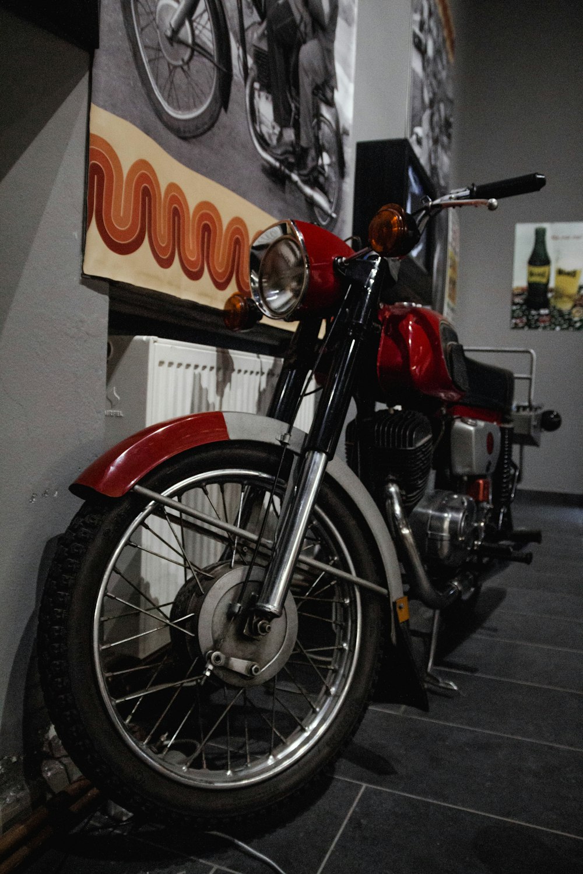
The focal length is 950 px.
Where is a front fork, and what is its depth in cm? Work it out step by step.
Position in the image: (322, 431)
Edges: (256, 625), (374, 255)
Apparent size = √((374 − 256)² + (625 − 255)²) = 388 px
True size ≈ 61.9 cm
Depth = focal length × true size ÷ apparent size = 950 × 61.9 ÷ 388 = 151.6 cm
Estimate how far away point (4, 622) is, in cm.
144.6
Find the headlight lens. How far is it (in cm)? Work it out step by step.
Position in the image: (279, 270)
Edges: (276, 318), (281, 222)
Apparent size = √((281 − 276)² + (318 − 222)²) = 96 px
True size ≈ 16.1 cm
Depth = focal length × true size ÷ apparent size = 950 × 16.1 ÷ 96 = 159.3 cm
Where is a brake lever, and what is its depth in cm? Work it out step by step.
Position in the image: (450, 204)
Edges: (413, 215), (495, 197)
Apparent size = √((495 − 413)² + (215 − 197)²) = 84 px
True size ≈ 14.3 cm
Depth = focal length × true size ÷ apparent size = 950 × 14.3 ÷ 84 = 161.7 cm
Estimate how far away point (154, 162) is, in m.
1.799
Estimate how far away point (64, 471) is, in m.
1.542
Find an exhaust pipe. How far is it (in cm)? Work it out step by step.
Position in the image: (414, 556)
Edges: (385, 486), (441, 609)
Apparent size = √((441 − 385)² + (609 − 486)²) = 135 px
True size ≈ 26.4 cm
Depth = focal length × true size ÷ apparent size = 950 × 26.4 ÷ 135 = 185.8 cm
